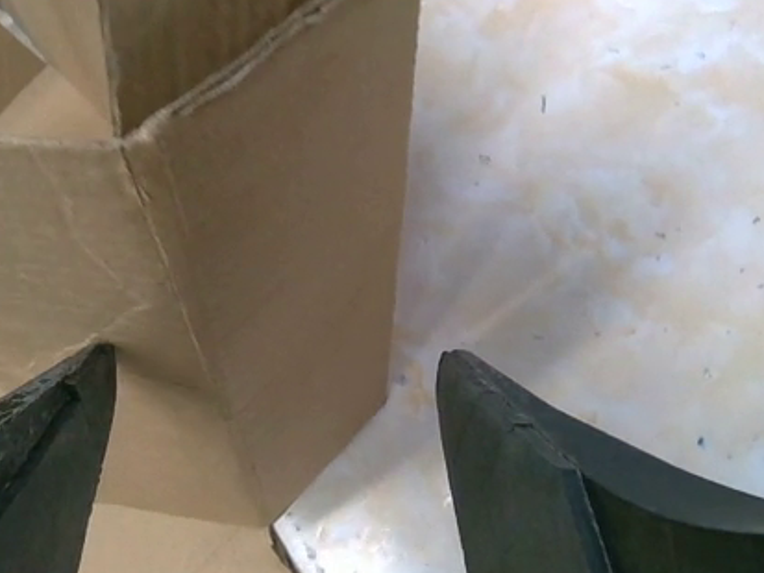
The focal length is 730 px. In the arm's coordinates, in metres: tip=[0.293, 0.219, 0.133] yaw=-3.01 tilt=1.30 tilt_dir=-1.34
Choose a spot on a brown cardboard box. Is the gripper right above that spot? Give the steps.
Brown cardboard box: pixel (165, 180)
Spot straight below the gripper: (390, 460)
Error right in the image ≈ 0.006 m (measured in the arm's xy plane; from this camera angle, the point appears left of the landing spot)
Error up in the image ≈ 0.012 m
Image right, in the arm's axes = (cos(yaw), sin(yaw)) = (cos(-3.01), sin(-3.01)) = (-0.991, -0.131)
Image up, in the arm's axes = (-sin(yaw), cos(yaw)) = (0.131, -0.991)
Move = error right × image right + error up × image up = 0.006 × (-0.991, -0.131) + 0.012 × (0.131, -0.991) = (-0.004, -0.013) m
Goal = tip + move = (0.293, 0.219) + (-0.004, -0.013) = (0.289, 0.206) m
Distance to move = √((-0.004)² + (-0.013)²) = 0.014 m
Lined up (within 0.02 m)? 0.014 < 0.02, so yes
